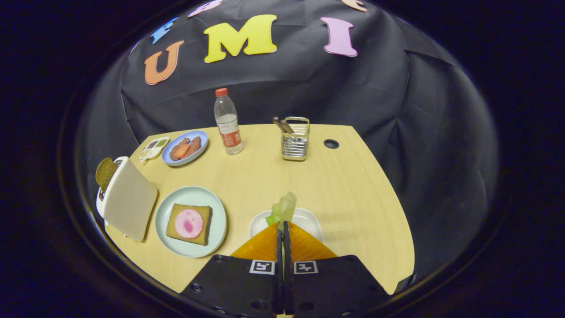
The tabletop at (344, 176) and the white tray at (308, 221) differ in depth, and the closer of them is the white tray.
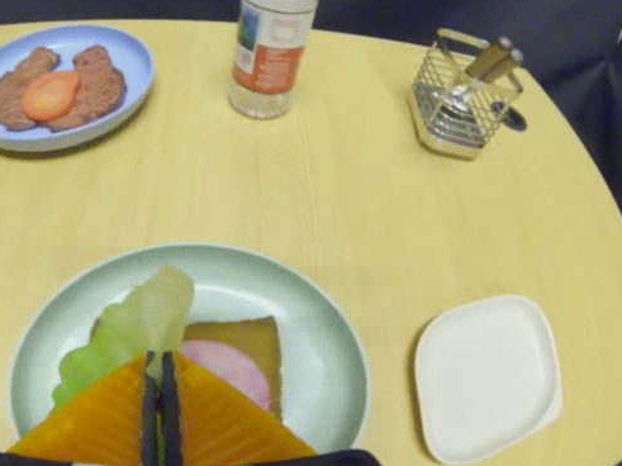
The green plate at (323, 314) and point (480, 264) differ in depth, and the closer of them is the green plate at (323, 314).
